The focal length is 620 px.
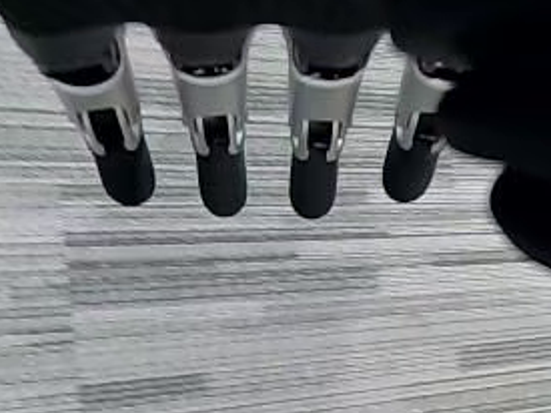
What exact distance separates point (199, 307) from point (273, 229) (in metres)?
0.125

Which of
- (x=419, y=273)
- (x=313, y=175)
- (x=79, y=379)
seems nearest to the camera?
(x=313, y=175)

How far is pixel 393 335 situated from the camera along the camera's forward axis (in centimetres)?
74.0

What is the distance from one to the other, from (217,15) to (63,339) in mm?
592

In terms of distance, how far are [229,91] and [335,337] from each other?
582mm

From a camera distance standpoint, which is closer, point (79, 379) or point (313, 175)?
point (313, 175)

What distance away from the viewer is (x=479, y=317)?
787mm

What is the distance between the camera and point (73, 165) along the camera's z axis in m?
0.669

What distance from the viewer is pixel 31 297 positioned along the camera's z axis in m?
0.623

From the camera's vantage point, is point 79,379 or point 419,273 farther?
point 419,273

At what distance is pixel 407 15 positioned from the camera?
0.070 meters

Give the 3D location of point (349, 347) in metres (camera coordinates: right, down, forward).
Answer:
(0.087, 0.164, 0.717)

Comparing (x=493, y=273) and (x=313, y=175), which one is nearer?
(x=313, y=175)

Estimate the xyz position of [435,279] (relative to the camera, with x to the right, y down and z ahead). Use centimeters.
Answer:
(20.1, 9.1, 77.8)

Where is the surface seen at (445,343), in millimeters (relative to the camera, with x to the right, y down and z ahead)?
(214, 170, 761)

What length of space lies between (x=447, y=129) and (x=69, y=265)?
0.612 metres

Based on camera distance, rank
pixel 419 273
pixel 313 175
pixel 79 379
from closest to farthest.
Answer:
pixel 313 175, pixel 79 379, pixel 419 273

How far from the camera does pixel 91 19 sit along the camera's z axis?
9.4cm

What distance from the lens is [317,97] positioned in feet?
0.539

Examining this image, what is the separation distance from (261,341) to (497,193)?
62.5 cm

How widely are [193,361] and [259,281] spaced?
0.117 m

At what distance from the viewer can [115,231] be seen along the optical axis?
666 mm

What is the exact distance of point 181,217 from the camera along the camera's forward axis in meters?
0.693
